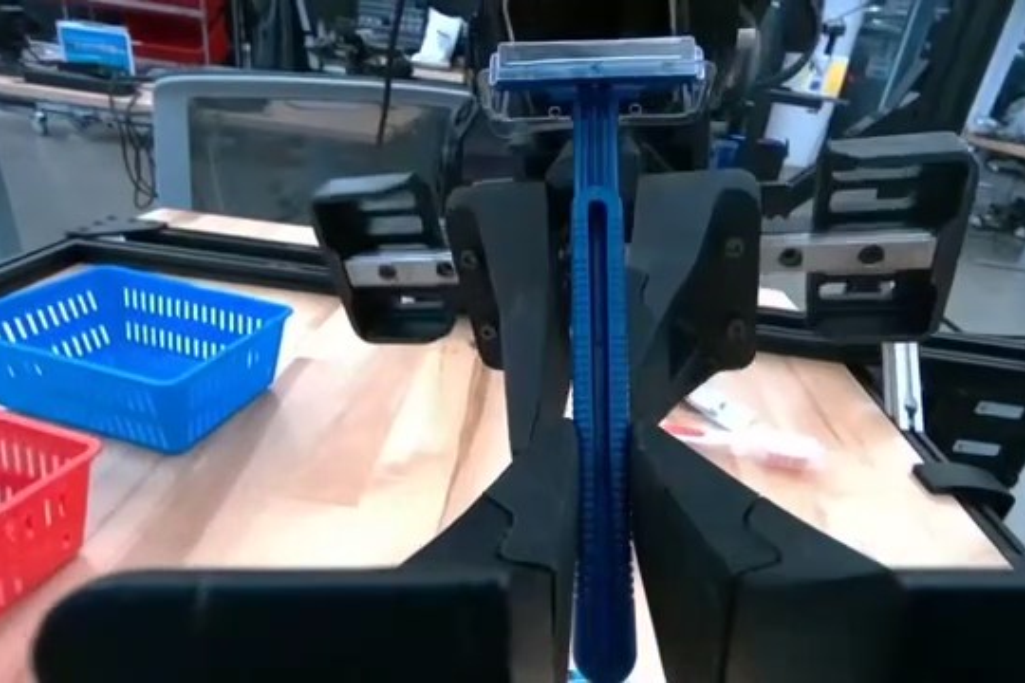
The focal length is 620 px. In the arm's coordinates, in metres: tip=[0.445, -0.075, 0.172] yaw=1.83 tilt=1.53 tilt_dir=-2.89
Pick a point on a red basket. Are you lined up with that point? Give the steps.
Red basket: at (14, 463)
Spot straight below the gripper: (605, 454)
Error right in the picture ≈ -0.235 m
Error up in the picture ≈ 0.141 m
Picture right, in the arm's axes = (cos(yaw), sin(yaw)) = (cos(1.83), sin(1.83)) = (-0.256, 0.967)
Picture up, in the arm's axes = (-sin(yaw), cos(yaw)) = (-0.967, -0.256)
Move = error right × picture right + error up × picture up = -0.235 × (-0.256, 0.967) + 0.141 × (-0.967, -0.256) = (-0.076, -0.263) m
New position = tip + move = (0.445, -0.075) + (-0.076, -0.263) = (0.369, -0.338) m
Distance to move = √((-0.076)² + (-0.263)²) = 0.274 m
Lined up (within 0.02 m)? 0.274 ≥ 0.02, so no
